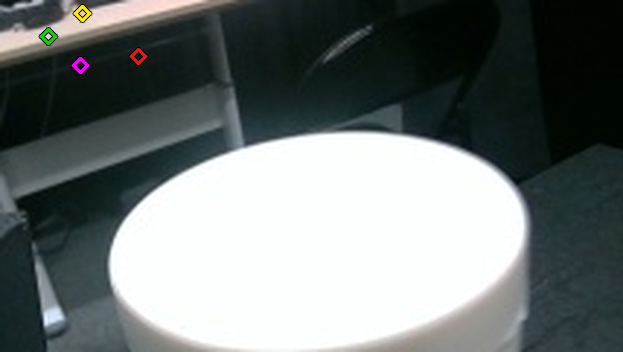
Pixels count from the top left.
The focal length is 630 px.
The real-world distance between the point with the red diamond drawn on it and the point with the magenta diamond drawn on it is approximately twenty-two centimetres.
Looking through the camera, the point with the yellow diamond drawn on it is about two hundred two centimetres away.
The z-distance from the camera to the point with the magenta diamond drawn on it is two hundred thirty-five centimetres.
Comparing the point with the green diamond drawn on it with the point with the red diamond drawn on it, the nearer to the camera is the point with the green diamond drawn on it.
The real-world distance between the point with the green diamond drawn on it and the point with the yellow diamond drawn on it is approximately twenty-six centimetres.
